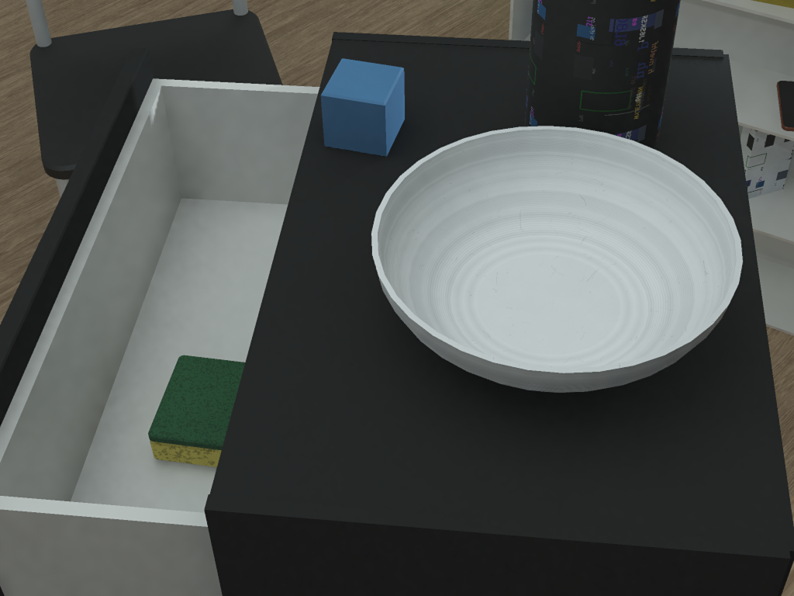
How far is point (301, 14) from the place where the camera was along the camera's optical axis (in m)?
3.284

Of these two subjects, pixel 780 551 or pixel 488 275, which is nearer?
pixel 780 551

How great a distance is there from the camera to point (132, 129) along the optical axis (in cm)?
83.6

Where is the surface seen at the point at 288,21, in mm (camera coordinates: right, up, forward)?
(-286, 725, 3261)

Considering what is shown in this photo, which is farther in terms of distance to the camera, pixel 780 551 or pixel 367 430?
pixel 367 430

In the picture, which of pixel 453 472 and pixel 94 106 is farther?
pixel 94 106

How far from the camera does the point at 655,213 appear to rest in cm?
67.5

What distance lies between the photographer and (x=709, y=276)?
634mm

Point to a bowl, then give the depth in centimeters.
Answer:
[556, 257], 68.1 centimeters

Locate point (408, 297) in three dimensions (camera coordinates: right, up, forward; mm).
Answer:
(6, 0, 636)

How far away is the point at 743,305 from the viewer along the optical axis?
2.157ft

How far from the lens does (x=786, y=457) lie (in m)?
2.208

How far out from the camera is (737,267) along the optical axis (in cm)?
60.5

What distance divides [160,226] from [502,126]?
27.0cm

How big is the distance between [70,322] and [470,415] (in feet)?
0.846

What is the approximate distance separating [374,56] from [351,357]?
27.4 centimetres

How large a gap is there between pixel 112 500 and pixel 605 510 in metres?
0.320

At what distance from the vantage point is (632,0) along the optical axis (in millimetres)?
652
